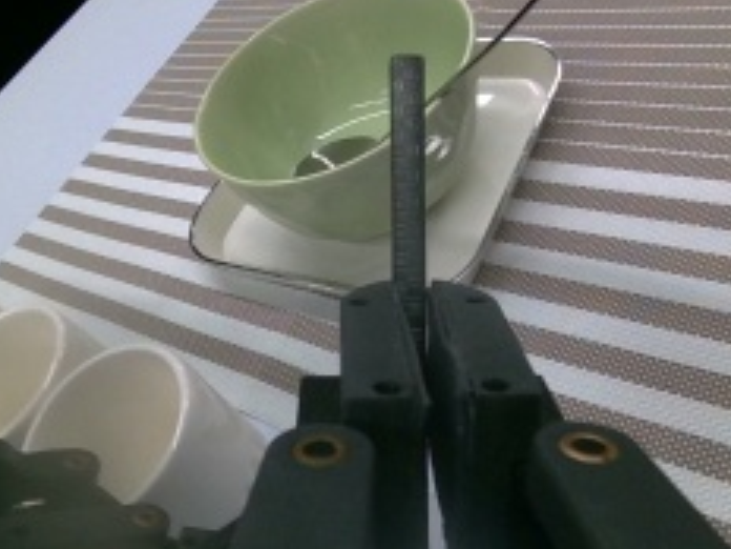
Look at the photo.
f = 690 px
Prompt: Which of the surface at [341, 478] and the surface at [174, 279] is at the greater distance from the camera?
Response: the surface at [174, 279]

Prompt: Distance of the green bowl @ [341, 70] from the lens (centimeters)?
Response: approximately 32.6 centimetres

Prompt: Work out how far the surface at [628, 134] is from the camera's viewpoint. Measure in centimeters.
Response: approximately 28.9 centimetres

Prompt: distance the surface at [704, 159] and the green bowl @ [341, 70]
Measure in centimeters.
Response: approximately 16.2 centimetres

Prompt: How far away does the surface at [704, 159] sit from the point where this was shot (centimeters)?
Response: approximately 26.8 centimetres

